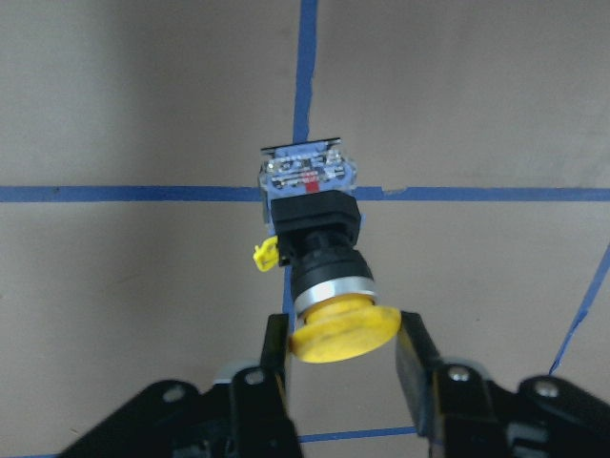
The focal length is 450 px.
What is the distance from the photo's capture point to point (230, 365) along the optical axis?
33.8 centimetres

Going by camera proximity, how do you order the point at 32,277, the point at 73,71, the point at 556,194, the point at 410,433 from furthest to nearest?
the point at 410,433 > the point at 556,194 > the point at 32,277 > the point at 73,71

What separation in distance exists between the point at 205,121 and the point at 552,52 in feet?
0.662

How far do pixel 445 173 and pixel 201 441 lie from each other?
22.9 centimetres

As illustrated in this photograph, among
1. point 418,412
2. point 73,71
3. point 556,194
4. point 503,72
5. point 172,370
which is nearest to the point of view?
point 418,412

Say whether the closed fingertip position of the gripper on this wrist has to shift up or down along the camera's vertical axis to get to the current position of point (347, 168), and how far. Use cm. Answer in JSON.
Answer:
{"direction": "up", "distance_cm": 6.1}

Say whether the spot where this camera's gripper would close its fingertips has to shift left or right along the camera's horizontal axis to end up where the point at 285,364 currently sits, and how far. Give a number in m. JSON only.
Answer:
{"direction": "left", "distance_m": 0.019}

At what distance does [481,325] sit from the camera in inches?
14.01

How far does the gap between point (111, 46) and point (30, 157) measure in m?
0.078

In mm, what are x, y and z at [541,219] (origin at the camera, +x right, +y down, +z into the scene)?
(161, -5, 313)

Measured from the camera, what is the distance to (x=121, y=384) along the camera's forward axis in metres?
0.333

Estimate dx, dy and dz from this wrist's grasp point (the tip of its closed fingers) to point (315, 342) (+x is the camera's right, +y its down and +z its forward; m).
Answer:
(-0.010, -0.003, -0.022)

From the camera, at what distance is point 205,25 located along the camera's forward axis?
0.734ft

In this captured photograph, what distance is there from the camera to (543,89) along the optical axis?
0.872 feet

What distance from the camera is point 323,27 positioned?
231mm

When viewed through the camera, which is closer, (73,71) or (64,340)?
(73,71)

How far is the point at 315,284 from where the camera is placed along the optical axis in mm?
143

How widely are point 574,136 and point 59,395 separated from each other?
40.2cm

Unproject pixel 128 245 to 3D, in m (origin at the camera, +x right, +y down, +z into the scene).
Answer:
(-0.115, 0.011, 0.278)

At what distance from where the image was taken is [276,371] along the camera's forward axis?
117 mm

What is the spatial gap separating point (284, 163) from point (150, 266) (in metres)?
0.160

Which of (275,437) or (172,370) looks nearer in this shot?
(275,437)

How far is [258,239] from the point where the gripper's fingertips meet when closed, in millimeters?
141

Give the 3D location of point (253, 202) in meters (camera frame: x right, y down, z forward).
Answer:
(-0.037, -0.015, 0.275)

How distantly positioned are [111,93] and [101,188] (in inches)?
2.21

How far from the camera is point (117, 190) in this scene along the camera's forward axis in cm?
25.9
